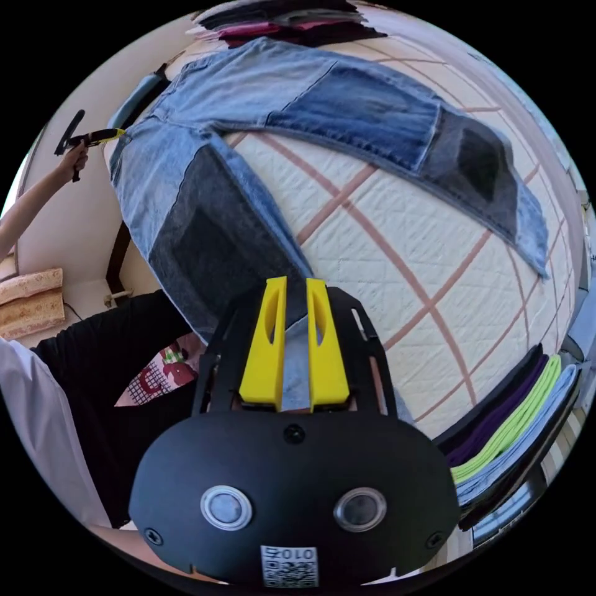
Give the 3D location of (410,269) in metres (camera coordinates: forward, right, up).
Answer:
(0.230, 0.173, 0.054)

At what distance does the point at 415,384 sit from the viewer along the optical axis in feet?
0.893

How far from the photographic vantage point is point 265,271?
9.83 inches

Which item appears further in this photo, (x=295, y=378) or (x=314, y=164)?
(x=295, y=378)

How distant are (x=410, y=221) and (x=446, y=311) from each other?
6.38 inches

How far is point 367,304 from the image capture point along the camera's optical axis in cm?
25.5

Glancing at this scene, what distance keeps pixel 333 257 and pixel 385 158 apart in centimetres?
17.8

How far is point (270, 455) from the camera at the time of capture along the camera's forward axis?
40 millimetres

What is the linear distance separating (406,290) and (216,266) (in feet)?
1.013

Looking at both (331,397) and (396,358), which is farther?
(396,358)

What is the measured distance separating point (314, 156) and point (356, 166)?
65 millimetres

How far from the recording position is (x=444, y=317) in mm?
236

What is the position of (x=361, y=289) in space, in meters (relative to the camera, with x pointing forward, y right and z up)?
(0.252, 0.097, 0.023)

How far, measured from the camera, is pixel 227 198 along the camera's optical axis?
0.727 feet

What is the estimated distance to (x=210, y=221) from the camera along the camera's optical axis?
0.243 m

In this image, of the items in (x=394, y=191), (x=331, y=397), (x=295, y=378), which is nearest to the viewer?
(x=331, y=397)

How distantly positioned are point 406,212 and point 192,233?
1.161 feet

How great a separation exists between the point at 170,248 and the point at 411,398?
1.863 feet

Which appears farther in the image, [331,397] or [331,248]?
[331,248]

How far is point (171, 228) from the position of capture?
26.5 centimetres

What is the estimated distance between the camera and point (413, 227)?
213 millimetres

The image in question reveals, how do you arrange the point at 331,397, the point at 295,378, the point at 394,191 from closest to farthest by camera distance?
the point at 331,397 → the point at 394,191 → the point at 295,378

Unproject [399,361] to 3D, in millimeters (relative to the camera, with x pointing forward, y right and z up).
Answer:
(267, 179, -98)
